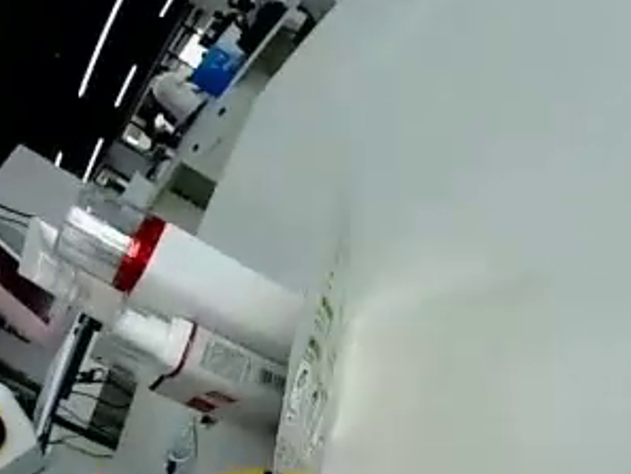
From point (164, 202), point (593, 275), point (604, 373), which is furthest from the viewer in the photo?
point (164, 202)

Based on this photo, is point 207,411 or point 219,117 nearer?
point 207,411

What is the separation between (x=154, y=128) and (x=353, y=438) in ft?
18.332

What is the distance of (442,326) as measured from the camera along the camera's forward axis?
193mm

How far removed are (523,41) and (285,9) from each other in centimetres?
242.8

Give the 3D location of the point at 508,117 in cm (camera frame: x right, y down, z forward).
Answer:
(10.8, -6.7, 22.9)

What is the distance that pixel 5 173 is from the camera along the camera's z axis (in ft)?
13.008

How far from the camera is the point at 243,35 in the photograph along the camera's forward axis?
2625mm

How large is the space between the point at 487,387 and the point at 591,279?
56 mm

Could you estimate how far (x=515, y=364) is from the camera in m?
0.150

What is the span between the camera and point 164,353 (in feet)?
0.690

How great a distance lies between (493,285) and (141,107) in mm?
5781

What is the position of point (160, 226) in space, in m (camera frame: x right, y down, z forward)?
(-0.080, -0.006, 0.223)

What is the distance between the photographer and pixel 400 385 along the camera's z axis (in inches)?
7.69

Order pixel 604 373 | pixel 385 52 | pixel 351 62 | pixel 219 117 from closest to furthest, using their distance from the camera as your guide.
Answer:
1. pixel 604 373
2. pixel 385 52
3. pixel 351 62
4. pixel 219 117

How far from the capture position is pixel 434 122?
29.9cm

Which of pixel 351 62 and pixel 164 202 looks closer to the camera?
pixel 351 62

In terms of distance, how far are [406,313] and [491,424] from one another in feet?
0.276

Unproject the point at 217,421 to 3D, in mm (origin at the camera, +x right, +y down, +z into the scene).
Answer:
(-78, 150, 338)

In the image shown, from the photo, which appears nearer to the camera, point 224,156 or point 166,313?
point 166,313

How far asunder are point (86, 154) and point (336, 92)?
5.548m

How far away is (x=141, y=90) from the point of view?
5.265 m

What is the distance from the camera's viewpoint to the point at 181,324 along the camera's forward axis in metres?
0.218
